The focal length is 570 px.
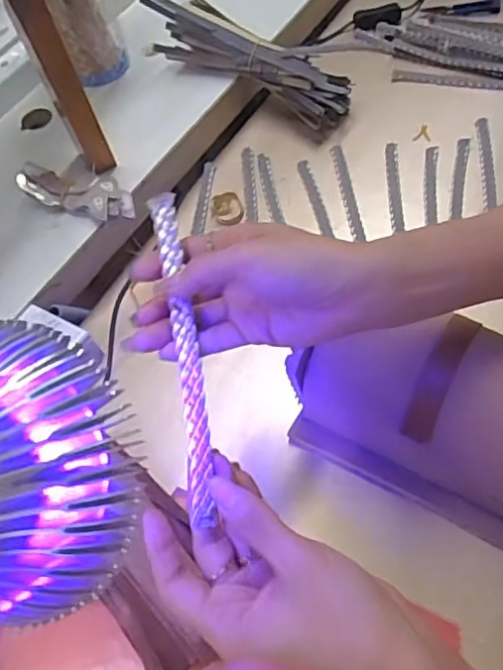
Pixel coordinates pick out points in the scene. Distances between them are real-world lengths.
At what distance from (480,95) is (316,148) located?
20.0 cm

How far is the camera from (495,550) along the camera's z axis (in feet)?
1.312

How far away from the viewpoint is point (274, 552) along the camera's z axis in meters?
0.265

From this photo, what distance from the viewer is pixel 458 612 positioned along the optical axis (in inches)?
15.24

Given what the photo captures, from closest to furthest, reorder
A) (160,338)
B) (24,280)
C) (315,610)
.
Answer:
1. (315,610)
2. (160,338)
3. (24,280)

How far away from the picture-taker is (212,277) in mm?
307

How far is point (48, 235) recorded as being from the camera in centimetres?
58.7

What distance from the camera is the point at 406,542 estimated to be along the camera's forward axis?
1.374ft

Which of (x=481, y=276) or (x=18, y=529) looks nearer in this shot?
(x=18, y=529)

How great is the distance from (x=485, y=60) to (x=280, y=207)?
307 millimetres

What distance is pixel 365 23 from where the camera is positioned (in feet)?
2.295

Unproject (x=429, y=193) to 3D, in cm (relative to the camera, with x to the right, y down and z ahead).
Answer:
(18.6, -14.7, 57.2)

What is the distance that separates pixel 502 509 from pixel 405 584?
89mm

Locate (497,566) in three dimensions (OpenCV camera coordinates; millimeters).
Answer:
(179, 168, 396)

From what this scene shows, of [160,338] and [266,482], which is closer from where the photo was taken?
[160,338]

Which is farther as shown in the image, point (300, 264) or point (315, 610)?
point (300, 264)

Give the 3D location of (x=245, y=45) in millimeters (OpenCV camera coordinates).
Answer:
(-4, -318, 629)

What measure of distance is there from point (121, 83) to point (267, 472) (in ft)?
1.611

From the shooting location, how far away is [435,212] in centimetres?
56.9

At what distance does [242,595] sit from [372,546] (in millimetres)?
176

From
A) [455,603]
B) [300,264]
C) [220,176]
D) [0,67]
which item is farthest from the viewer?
[0,67]

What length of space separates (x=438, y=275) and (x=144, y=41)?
0.580 meters

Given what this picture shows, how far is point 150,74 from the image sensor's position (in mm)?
688
